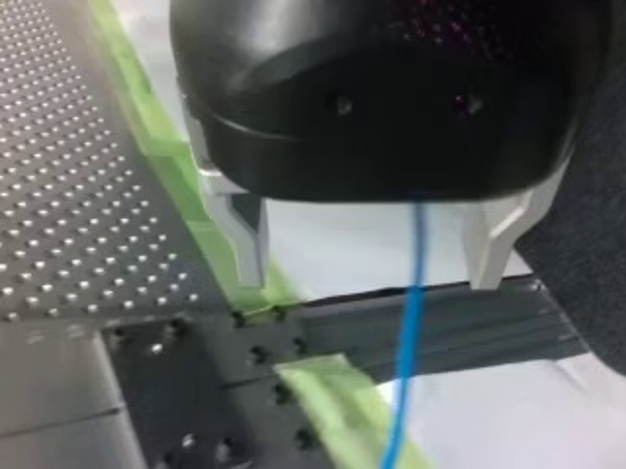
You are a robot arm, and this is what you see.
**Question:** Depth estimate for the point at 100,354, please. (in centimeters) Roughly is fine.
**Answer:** 31cm

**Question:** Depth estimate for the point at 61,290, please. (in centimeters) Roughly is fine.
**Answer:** 34cm

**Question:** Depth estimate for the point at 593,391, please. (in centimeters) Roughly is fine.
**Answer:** 45cm

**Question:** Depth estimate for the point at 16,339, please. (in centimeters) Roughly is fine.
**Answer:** 30cm

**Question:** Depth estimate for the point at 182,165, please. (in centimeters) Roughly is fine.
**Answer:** 50cm

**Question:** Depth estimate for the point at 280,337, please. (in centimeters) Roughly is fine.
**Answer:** 37cm

